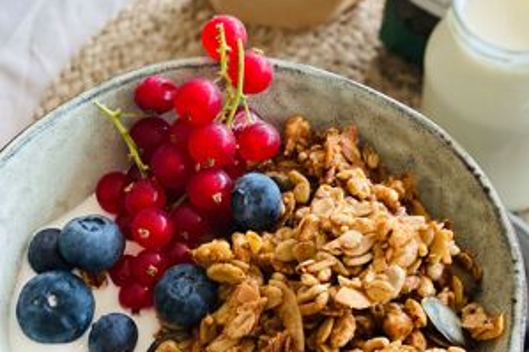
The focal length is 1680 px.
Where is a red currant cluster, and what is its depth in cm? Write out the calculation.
Position in the image: (184, 158)
Edges: (121, 303), (245, 30)
Size in pixels = √((245 - 121)² + (303 - 30)²) = 300 px
Real size ≈ 7.9 cm
Depth = focal length × real size / size in pixels = 1680 × 7.9 / 300 = 44.2 cm
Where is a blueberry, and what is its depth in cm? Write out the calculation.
Position in the image: (55, 308)
Edges: (18, 321), (91, 296)
Size in pixels = √((91 - 18)² + (321 - 296)²) = 77 px
Real size ≈ 1.9 cm
Depth = focal length × real size / size in pixels = 1680 × 1.9 / 77 = 41.5 cm
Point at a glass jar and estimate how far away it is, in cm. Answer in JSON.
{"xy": [513, 75], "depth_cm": 52.8}
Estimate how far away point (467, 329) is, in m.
0.421
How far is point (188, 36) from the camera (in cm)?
61.1
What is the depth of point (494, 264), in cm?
43.1
